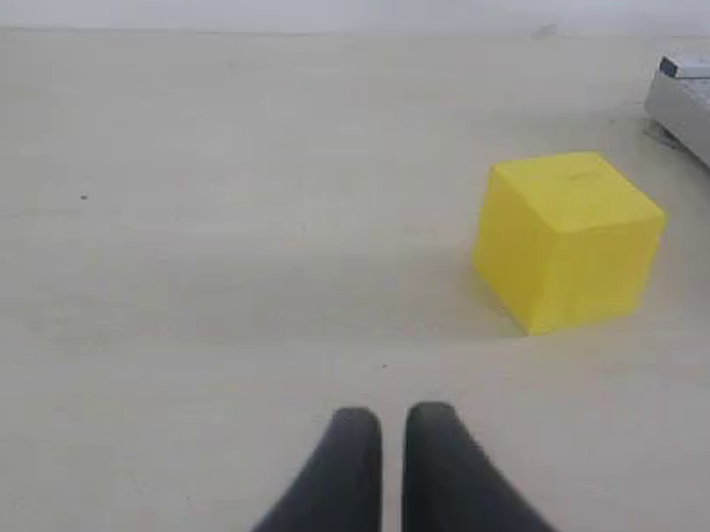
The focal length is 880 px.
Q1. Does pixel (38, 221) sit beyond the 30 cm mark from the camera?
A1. Yes

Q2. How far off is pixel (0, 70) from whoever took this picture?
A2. About 54.7 cm

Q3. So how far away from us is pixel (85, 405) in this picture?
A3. About 33.7 cm

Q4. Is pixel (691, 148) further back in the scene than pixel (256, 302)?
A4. Yes

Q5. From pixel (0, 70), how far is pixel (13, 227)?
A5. About 17.0 cm

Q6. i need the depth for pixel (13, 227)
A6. About 42.1 cm

